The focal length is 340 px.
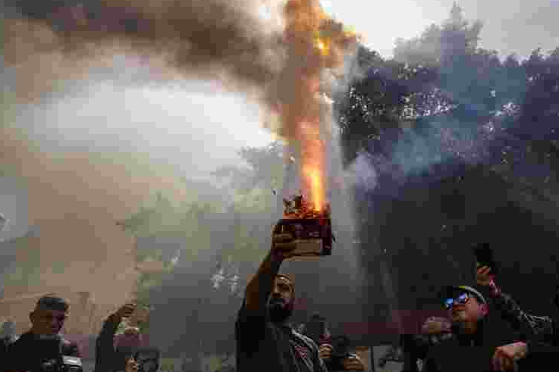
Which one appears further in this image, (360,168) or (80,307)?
(80,307)

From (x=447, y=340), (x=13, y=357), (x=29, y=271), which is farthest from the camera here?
(x=29, y=271)

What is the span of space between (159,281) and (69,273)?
2053 centimetres

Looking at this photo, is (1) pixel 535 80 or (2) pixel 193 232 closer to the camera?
(1) pixel 535 80

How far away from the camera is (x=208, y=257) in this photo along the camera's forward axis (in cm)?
3086

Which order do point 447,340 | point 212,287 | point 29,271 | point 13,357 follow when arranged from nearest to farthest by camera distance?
point 447,340, point 13,357, point 212,287, point 29,271

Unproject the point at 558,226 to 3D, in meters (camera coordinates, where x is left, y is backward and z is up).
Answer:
(-15.86, -17.34, -2.33)

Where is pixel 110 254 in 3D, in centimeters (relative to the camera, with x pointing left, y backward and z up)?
(1990, -4286, -822)

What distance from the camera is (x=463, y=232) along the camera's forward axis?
16955 millimetres

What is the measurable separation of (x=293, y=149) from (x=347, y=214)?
13.5 metres

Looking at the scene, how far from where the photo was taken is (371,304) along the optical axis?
21.1 metres

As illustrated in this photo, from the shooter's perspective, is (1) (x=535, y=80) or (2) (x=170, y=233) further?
(2) (x=170, y=233)

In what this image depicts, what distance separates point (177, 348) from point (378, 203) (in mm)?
20589

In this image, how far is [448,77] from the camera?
17595 mm

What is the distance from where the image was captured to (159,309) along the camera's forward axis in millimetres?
30177

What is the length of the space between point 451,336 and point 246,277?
25.3 m

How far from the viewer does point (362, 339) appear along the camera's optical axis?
66.3ft

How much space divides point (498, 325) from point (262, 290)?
381 inches

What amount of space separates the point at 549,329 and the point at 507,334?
3.09 meters

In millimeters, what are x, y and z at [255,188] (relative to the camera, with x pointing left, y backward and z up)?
(2025, -30696, -231)

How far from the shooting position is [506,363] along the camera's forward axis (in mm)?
2796

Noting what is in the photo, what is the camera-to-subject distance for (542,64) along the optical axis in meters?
16.5

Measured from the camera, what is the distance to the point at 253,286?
9.04ft
